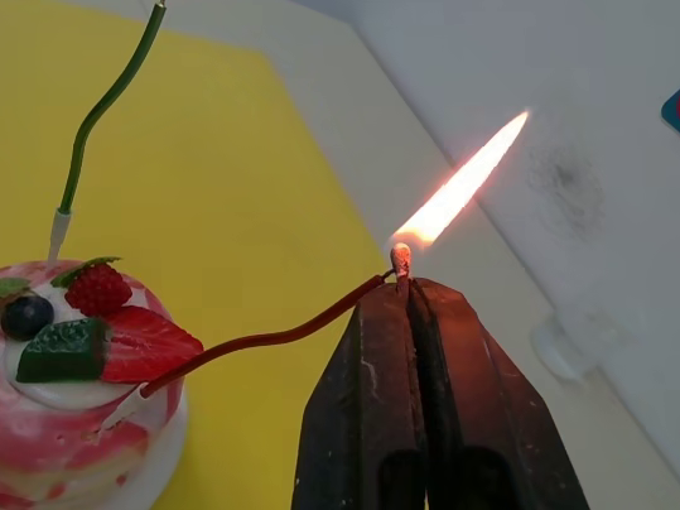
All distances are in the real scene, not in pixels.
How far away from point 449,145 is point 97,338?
0.635m

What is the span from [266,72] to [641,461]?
58.8 cm

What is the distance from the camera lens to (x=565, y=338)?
0.510 m

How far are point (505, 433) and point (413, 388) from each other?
0.013 meters

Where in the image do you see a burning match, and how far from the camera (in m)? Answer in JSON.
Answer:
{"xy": [401, 258], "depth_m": 0.111}

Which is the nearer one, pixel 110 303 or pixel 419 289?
pixel 419 289

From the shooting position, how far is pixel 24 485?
164 mm

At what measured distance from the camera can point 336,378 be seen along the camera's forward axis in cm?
7.0

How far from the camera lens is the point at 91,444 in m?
0.166

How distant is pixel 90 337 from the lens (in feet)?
0.531

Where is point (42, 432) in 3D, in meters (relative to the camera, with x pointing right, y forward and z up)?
(-0.093, 0.159, -0.055)

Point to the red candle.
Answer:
[263, 338]

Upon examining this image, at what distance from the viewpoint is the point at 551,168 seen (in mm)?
611

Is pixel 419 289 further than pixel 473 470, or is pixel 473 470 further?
pixel 419 289

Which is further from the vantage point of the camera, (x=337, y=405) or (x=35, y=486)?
(x=35, y=486)

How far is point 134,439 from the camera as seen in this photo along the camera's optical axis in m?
0.174

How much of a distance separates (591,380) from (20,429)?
56.5 centimetres

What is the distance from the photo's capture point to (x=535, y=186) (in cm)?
62.6

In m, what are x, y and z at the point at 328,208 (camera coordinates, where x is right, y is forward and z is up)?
(-0.010, 0.453, 0.042)
